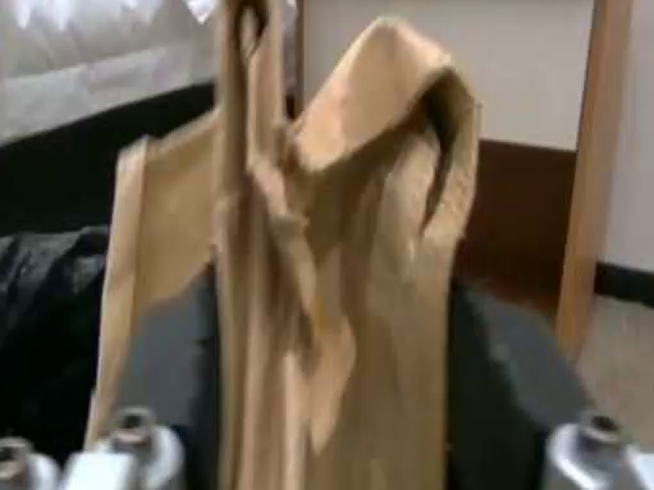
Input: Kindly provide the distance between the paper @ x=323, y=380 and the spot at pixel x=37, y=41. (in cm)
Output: 52.6 centimeters
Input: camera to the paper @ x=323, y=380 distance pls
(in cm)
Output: 12.7 centimeters
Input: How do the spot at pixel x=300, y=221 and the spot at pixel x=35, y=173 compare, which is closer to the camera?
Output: the spot at pixel x=300, y=221
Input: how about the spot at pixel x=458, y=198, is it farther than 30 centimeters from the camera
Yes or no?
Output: no
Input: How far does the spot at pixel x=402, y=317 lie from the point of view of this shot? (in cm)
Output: 12.5 centimeters
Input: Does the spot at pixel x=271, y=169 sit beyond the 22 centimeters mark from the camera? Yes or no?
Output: no
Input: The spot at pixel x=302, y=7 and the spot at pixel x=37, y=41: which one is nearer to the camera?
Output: the spot at pixel x=37, y=41
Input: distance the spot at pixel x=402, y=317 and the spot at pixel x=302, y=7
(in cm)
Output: 78.9 centimeters
